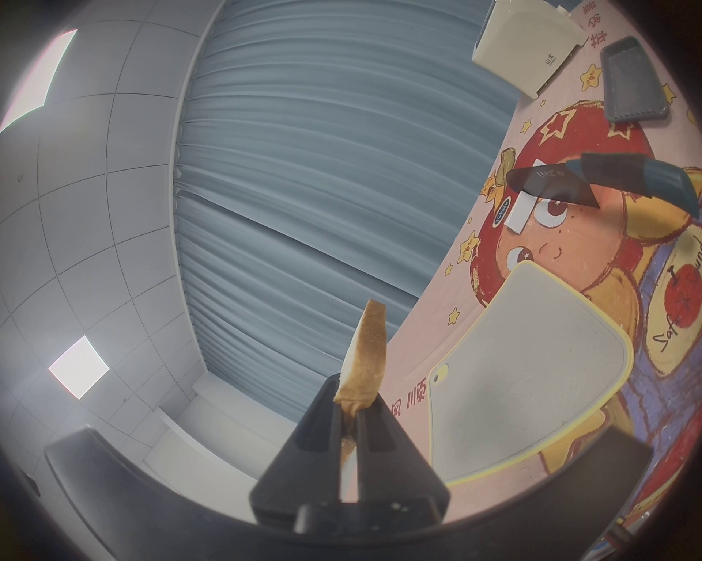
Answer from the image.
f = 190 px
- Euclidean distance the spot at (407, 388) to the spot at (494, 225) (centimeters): 37.4
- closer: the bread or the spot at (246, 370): bread
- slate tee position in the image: not visible
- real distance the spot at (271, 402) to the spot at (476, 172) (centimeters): 346.4
